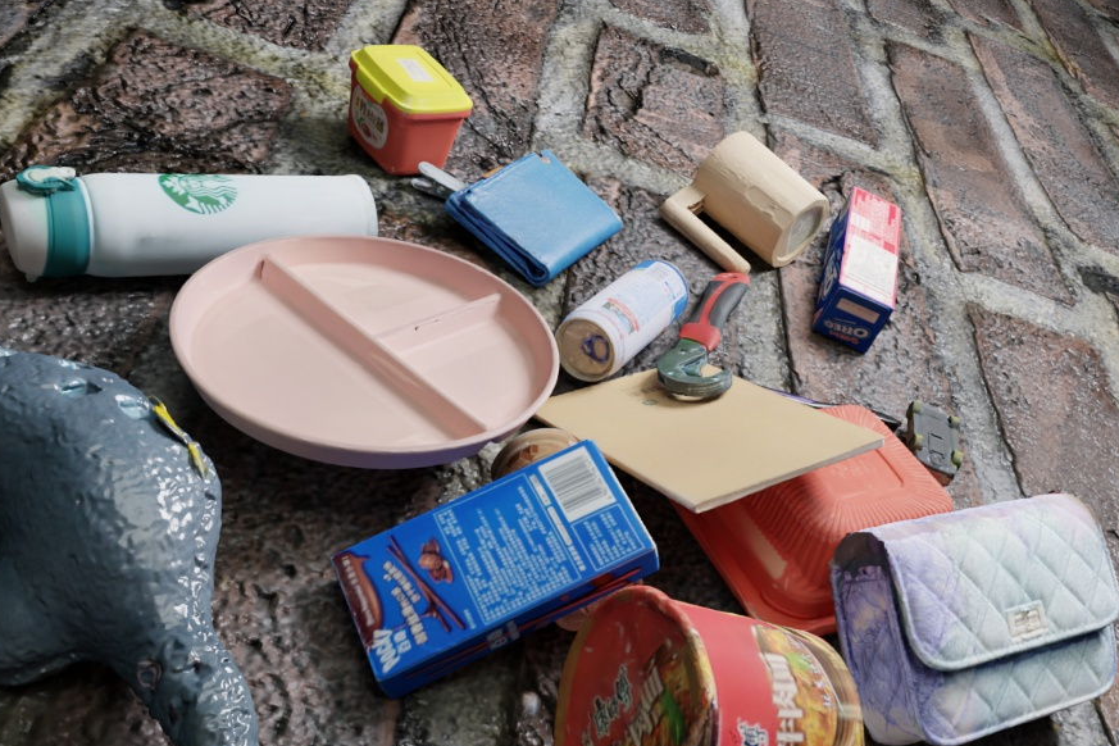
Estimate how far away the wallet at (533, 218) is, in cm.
96.7
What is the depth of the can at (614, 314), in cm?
88.3
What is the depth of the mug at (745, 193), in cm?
108.1
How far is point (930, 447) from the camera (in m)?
0.917
